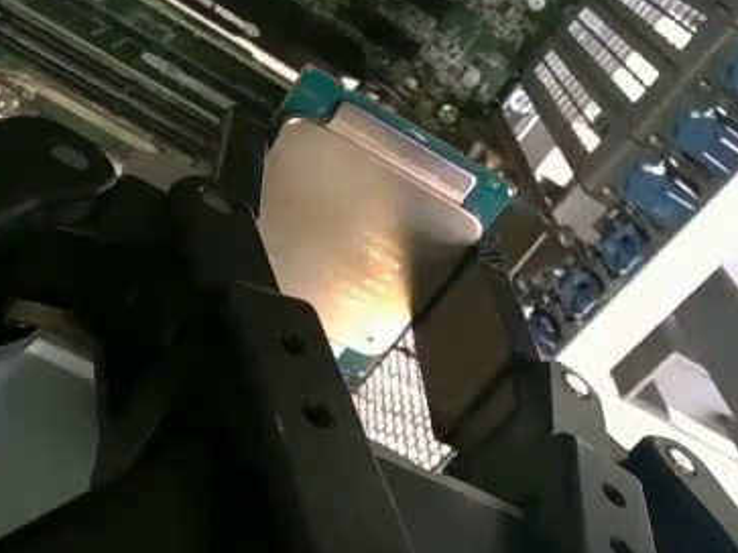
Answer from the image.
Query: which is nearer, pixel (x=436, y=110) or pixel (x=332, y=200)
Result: Pixel (x=332, y=200).
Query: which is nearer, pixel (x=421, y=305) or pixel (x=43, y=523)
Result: Pixel (x=43, y=523).
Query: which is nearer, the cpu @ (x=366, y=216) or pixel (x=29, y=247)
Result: Pixel (x=29, y=247).
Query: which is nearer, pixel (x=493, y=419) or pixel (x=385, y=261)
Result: Pixel (x=493, y=419).
